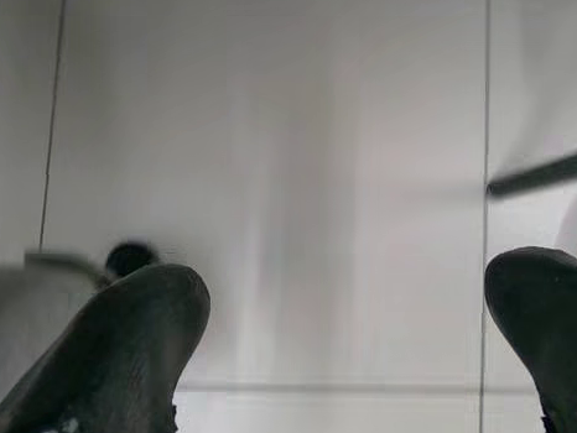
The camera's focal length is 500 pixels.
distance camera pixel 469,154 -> 64.7 centimetres
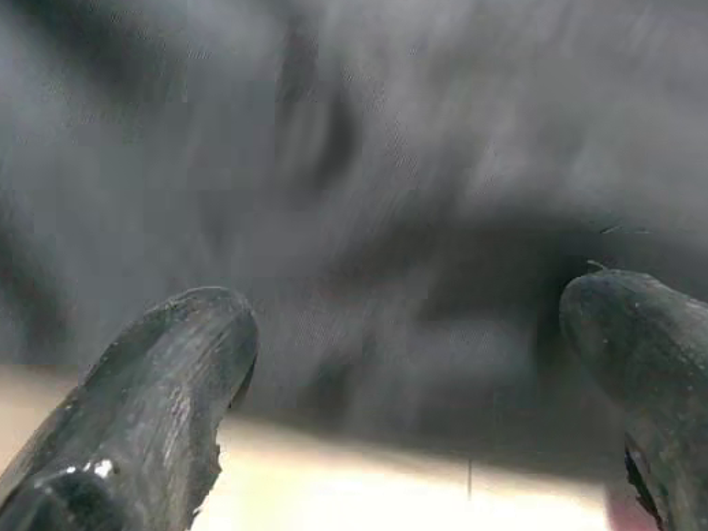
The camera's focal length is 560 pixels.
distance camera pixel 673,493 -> 7.1 centimetres
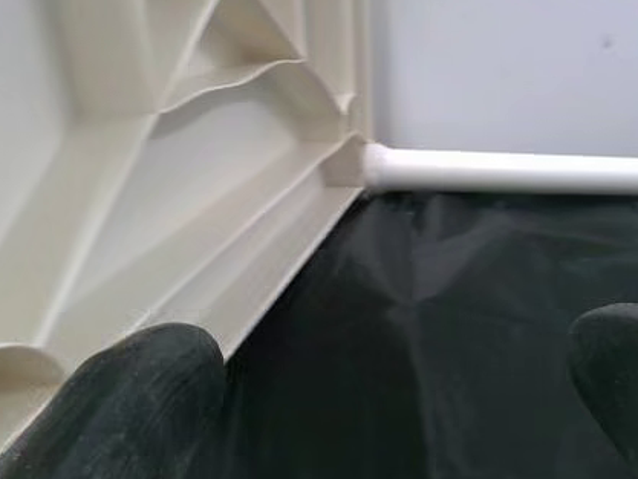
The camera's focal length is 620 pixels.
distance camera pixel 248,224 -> 32.1 centimetres
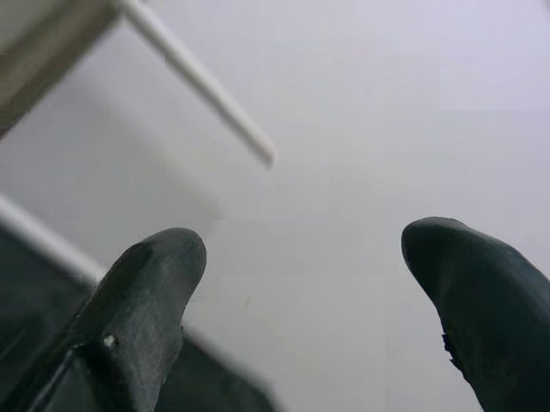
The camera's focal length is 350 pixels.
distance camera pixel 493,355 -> 6.8 centimetres
